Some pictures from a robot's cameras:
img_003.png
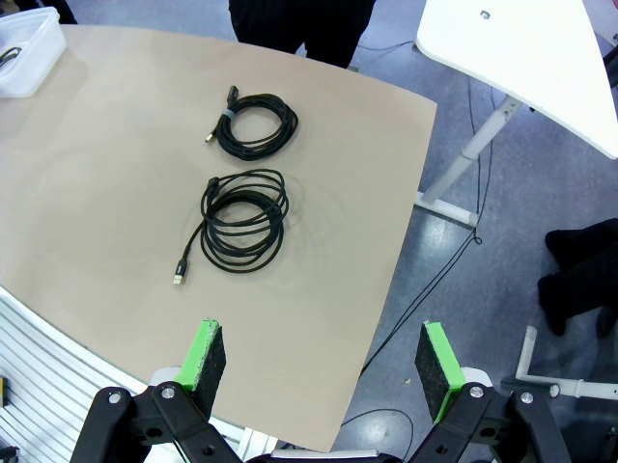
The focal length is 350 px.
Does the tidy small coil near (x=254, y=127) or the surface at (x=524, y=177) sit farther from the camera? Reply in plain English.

Given the tidy small coil near (x=254, y=127) and the surface at (x=524, y=177), the farther one from the lens is the surface at (x=524, y=177).

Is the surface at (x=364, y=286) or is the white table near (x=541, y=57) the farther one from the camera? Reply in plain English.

Out of the surface at (x=364, y=286) and the white table near (x=541, y=57), the one further from the camera is the white table near (x=541, y=57).

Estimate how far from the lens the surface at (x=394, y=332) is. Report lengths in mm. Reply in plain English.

The surface at (x=394, y=332) appears at a camera distance of 1354 mm.

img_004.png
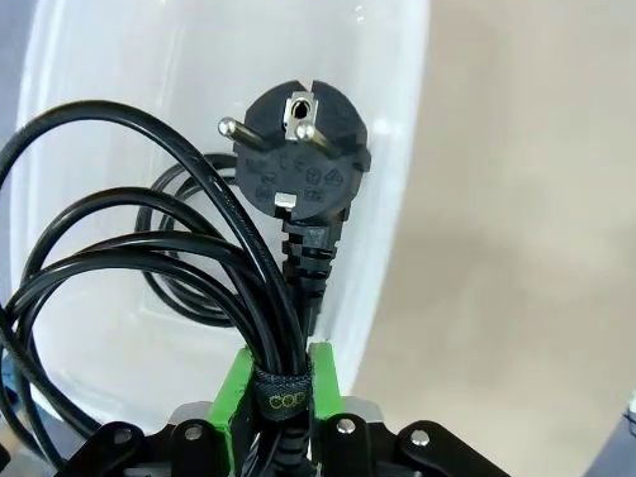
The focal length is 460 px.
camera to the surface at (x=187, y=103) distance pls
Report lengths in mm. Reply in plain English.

The surface at (x=187, y=103) has a depth from the camera of 316 mm.

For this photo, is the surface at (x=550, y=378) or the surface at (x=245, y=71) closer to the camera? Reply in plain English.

Out of the surface at (x=550, y=378) and the surface at (x=245, y=71), closest to the camera is the surface at (x=245, y=71).

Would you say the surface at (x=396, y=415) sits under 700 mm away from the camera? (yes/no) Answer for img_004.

Yes.

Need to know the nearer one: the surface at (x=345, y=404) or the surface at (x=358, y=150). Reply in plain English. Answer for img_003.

Checking the surface at (x=345, y=404) against the surface at (x=358, y=150), the one with less depth is the surface at (x=345, y=404).

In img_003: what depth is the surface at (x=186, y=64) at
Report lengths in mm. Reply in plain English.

The distance between the lens and the surface at (x=186, y=64) is 575 mm.

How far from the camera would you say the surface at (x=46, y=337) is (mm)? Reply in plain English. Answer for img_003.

The distance between the lens and the surface at (x=46, y=337) is 566 mm.

